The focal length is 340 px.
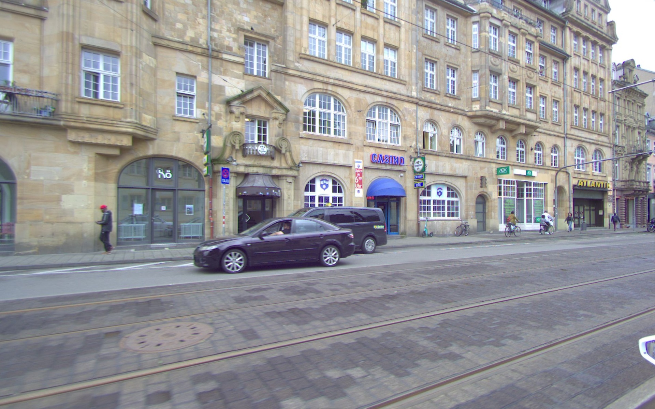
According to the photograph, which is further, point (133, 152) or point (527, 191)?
point (527, 191)

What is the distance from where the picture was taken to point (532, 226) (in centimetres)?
2830

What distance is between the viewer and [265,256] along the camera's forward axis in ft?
29.0

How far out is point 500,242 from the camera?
1736 centimetres

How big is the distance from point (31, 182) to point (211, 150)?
640cm

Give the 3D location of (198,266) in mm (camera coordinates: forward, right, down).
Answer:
(9260, -3633, 1581)

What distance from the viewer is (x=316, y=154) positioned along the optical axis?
18024mm

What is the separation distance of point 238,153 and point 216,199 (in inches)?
91.1

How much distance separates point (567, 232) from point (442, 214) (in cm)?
981

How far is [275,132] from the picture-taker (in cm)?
1657

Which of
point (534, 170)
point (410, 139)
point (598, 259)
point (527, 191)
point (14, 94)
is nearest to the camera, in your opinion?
point (598, 259)

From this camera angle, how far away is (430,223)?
876 inches

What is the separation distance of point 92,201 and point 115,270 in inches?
222

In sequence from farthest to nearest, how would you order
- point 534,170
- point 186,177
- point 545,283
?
point 534,170 > point 186,177 > point 545,283

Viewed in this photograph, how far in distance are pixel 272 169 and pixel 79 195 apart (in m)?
7.63

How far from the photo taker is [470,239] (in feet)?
65.4

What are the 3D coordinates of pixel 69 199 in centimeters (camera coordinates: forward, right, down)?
(1234, -958, -28)

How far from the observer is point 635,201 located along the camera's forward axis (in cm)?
3876

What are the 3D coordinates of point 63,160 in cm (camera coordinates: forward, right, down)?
(1231, -975, -164)

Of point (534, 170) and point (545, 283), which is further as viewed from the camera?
point (534, 170)

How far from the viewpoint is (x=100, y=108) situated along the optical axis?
12.6m

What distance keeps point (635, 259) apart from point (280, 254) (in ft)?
33.4

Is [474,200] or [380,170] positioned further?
[474,200]
